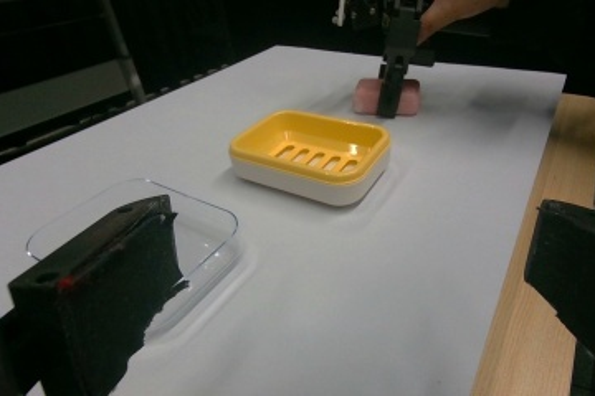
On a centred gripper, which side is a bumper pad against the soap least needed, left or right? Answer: Left
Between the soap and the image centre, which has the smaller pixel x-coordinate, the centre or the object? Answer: The centre
